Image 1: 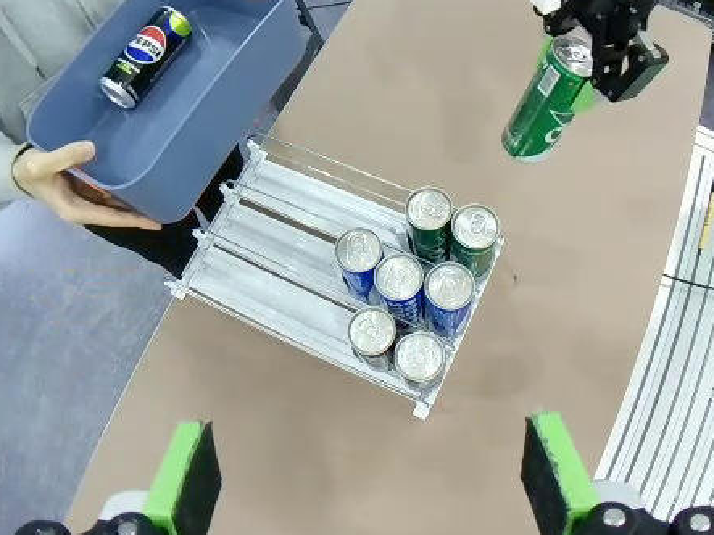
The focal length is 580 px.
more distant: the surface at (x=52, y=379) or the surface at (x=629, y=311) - The surface at (x=52, y=379)
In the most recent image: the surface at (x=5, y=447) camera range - 164.7 cm
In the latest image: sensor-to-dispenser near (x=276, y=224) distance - 78.5 cm
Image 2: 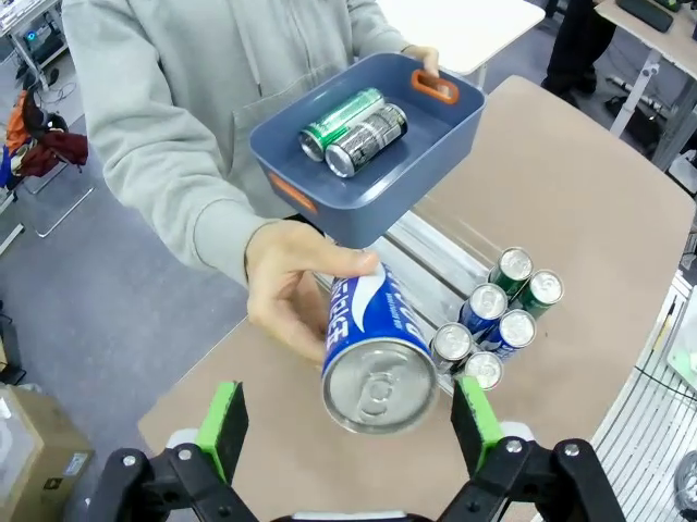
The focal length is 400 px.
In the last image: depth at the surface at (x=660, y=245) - 66.1 cm
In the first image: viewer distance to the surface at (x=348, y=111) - 83.6 cm
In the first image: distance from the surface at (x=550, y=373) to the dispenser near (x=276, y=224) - 40.9 cm
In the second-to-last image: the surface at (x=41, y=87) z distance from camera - 58.5 cm
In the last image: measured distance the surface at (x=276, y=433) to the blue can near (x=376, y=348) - 47.9 cm
